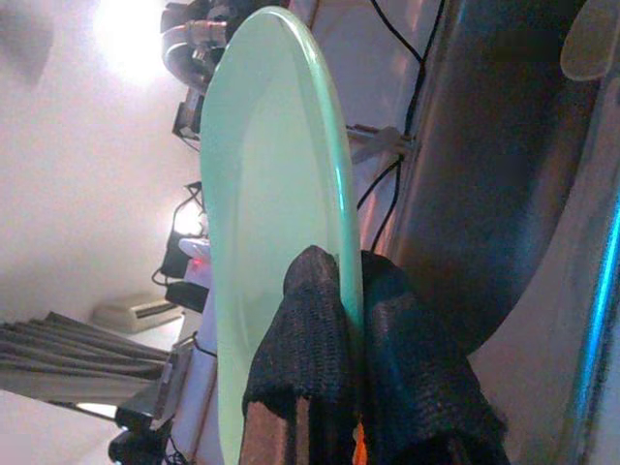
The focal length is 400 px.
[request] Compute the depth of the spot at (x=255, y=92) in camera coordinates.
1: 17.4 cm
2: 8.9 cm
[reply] 1
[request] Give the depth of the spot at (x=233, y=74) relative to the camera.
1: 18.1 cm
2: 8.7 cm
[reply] 1
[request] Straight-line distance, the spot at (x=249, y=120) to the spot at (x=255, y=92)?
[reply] 1.8 cm
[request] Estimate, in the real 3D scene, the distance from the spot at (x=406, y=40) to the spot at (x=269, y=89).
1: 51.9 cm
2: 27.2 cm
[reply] 1
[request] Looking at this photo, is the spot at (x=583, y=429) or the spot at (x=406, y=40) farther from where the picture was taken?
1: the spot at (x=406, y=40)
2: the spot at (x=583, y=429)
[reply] 1
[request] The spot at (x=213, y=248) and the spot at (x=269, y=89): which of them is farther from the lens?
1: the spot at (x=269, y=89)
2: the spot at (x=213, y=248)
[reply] 2
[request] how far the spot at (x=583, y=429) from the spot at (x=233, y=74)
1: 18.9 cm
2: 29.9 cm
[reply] 1
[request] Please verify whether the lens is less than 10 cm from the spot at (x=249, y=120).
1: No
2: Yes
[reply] 1
